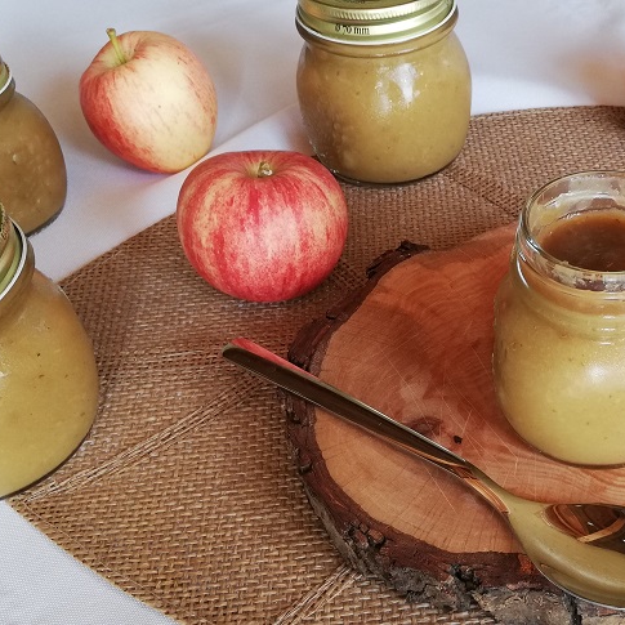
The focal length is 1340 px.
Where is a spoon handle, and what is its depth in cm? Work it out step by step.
Location: (342, 405)
Endpoints: (226, 346), (481, 474)
Apparent size = √((481 - 226)² + (474 - 346)²) = 285 px
True size ≈ 10.2 cm
Distance from the camera = focal length × true size / apparent size = 1340 × 10.2 / 285 = 48.0 cm
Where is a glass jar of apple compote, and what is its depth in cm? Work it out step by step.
Location: (601, 321)
Endpoints: (593, 463), (608, 172)
Apparent size = √((608 - 593)² + (463 - 172)²) = 291 px
True size ≈ 9.6 cm
Distance from the camera = focal length × true size / apparent size = 1340 × 9.6 / 291 = 44.2 cm
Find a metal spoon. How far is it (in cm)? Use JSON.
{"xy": [540, 528], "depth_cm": 43.4}
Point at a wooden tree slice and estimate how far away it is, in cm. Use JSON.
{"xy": [467, 552], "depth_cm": 43.5}
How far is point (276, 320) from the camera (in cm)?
57.3
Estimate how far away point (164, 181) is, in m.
0.663
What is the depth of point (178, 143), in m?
0.655
